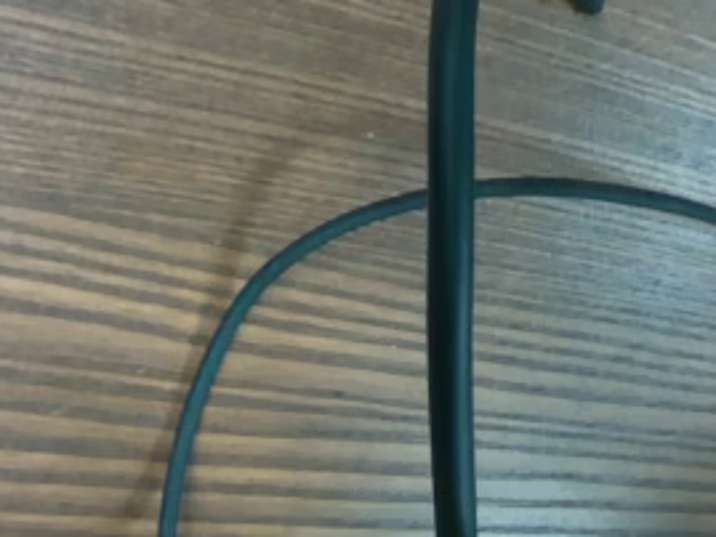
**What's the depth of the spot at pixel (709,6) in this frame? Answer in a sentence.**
The spot at pixel (709,6) is at a depth of 21.7 cm.

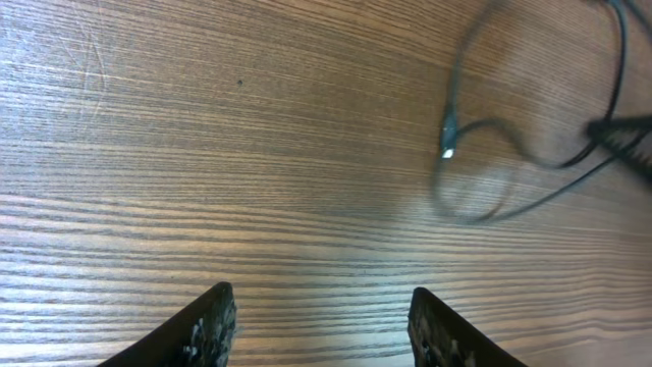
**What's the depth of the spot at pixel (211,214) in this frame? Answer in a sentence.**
The spot at pixel (211,214) is at a depth of 19.9 cm.

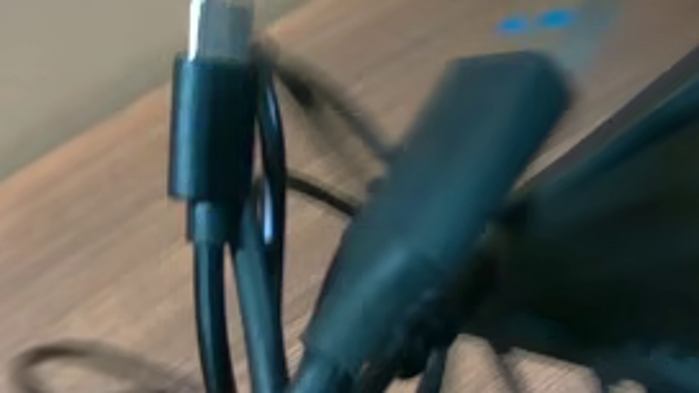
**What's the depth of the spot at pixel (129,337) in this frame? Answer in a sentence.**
The spot at pixel (129,337) is at a depth of 50.1 cm.

